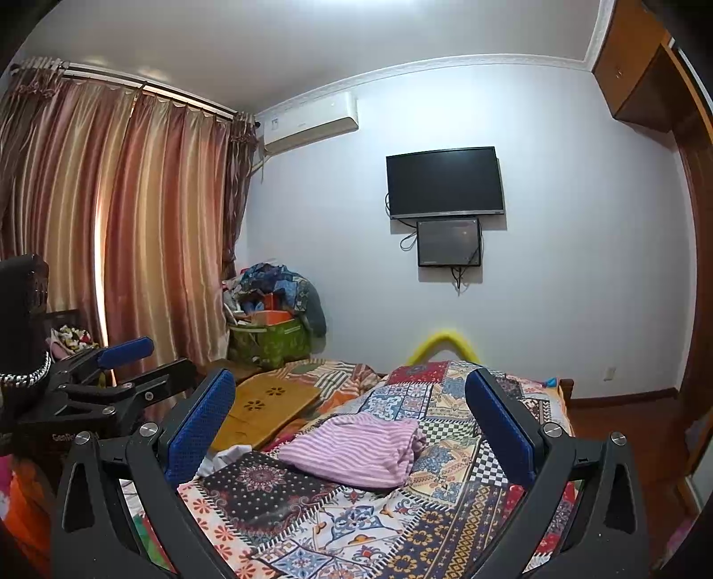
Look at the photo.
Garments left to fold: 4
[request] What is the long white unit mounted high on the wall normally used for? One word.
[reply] Cooling
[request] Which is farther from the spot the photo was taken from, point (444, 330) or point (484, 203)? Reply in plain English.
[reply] Between point (444, 330) and point (484, 203), the more distant from the lens is point (444, 330).
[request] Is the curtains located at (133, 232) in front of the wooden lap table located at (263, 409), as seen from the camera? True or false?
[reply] false
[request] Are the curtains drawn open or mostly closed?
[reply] The curtains are mostly closed, with a narrow gap letting light in.
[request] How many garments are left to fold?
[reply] There are 4 garments left to fold.
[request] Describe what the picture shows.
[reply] A gripper with blue pads is held over a bed with a colorful patchwork cover and a pink striped cloth on it, in a bedroom with screens on the wall and striped curtains.
